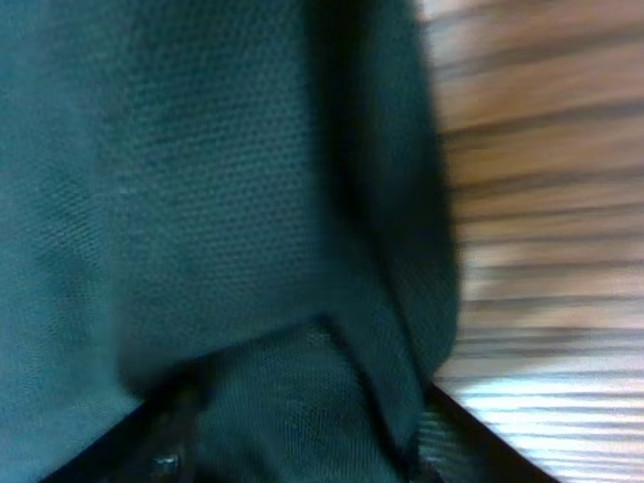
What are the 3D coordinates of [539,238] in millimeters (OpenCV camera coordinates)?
(35, 0, 72)

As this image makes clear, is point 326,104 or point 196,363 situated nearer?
point 326,104

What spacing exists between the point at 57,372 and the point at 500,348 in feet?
0.321

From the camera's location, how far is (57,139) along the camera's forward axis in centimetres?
7.2

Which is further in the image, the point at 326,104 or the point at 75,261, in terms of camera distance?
the point at 75,261

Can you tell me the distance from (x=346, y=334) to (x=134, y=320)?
4.1 cm

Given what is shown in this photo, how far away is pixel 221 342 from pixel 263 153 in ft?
0.129

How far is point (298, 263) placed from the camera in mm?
74

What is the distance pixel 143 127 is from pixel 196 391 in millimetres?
51

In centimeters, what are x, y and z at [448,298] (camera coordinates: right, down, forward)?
(2.3, 1.0, 8.0)

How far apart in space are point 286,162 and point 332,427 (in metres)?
0.059

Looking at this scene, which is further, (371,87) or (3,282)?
(3,282)

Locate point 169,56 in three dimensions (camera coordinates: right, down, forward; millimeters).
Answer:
(-21, -26, 60)

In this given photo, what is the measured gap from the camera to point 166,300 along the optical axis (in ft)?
0.263

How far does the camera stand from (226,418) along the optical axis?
96 millimetres

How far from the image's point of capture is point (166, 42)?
0.059 metres

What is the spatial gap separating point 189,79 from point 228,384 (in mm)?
61

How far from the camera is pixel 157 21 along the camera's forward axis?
0.195 feet

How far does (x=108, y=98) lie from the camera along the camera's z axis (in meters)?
0.065

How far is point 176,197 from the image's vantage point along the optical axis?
0.232ft

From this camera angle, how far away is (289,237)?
0.234 feet
